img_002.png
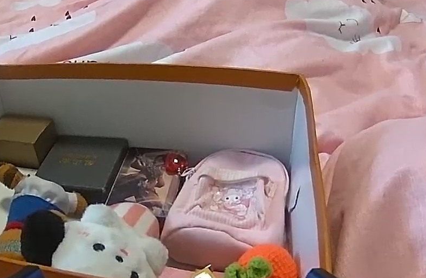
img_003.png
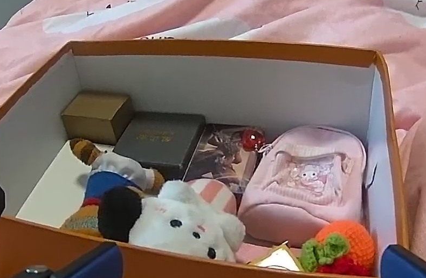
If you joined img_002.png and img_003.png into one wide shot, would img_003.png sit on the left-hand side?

Yes

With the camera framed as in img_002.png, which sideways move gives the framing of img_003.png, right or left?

Left

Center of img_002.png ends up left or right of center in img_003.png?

Right

